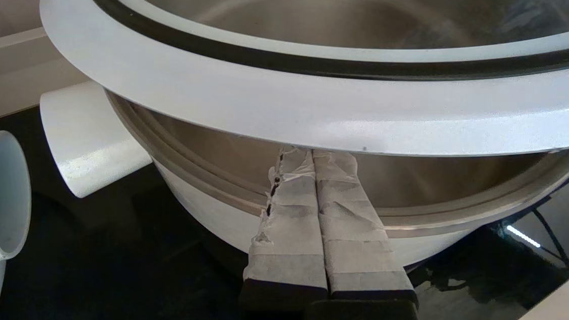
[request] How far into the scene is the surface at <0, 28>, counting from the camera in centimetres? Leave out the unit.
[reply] 33.1
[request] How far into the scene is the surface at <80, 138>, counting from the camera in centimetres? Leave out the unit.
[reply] 18.0
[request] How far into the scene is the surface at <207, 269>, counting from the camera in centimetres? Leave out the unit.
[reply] 23.4
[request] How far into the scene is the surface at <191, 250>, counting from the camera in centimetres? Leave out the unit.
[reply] 24.0
